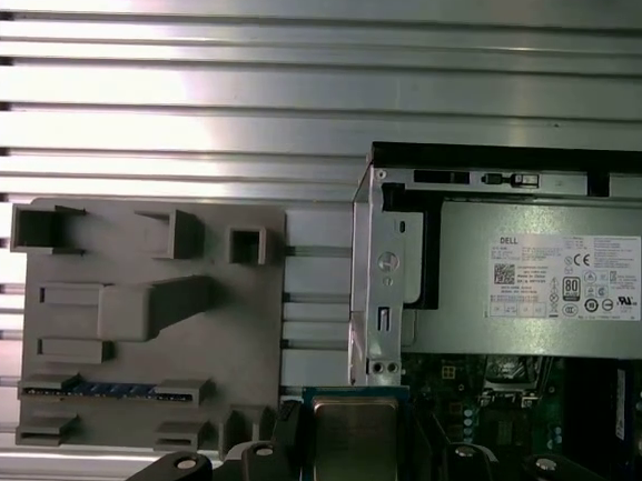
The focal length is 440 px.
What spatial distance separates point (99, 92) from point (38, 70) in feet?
0.193

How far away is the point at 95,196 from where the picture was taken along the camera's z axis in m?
0.387

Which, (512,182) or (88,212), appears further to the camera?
(88,212)

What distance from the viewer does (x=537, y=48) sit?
0.381m

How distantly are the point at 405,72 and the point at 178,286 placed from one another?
0.259 metres

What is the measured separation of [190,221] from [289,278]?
0.312 feet

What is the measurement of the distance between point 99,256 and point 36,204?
0.062 m

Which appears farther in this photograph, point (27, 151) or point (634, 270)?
point (27, 151)

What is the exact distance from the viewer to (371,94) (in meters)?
0.383

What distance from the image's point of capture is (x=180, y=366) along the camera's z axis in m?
0.372

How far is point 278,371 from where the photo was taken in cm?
37.2

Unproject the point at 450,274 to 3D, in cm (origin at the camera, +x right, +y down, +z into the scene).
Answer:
(6.4, 1.7, 21.7)

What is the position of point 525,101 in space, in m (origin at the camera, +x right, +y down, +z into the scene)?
(0.178, -0.121, 0.380)

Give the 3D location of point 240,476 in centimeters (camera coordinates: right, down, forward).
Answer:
(-1.9, 5.6, 10.4)

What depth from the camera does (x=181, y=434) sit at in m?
0.348

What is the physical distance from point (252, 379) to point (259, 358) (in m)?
0.019

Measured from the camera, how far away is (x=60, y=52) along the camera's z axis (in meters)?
0.392

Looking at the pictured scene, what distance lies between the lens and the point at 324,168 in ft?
1.253

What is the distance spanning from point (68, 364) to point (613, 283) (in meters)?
0.401

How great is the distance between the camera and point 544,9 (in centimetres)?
38.0

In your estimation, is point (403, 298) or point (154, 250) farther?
point (154, 250)
